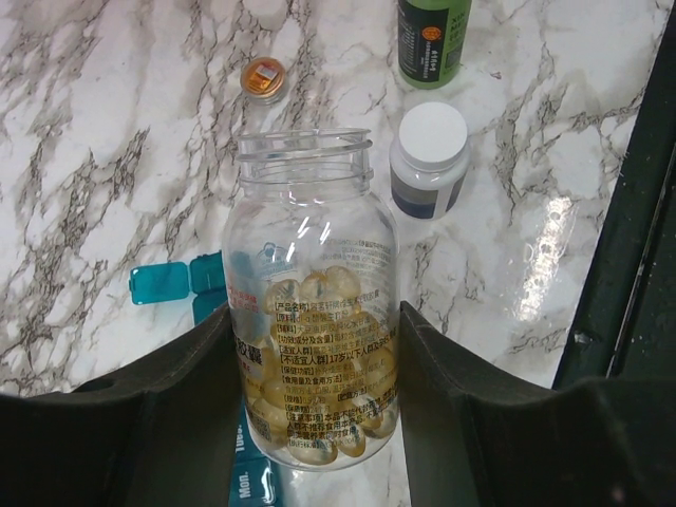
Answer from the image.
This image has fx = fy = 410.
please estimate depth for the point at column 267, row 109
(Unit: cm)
About 35.3cm.
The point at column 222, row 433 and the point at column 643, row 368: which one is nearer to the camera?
The point at column 222, row 433 is nearer.
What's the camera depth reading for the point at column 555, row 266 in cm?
29.2cm or so.
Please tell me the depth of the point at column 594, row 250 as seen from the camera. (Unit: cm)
That's 29.1cm.
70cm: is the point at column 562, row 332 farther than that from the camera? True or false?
False.
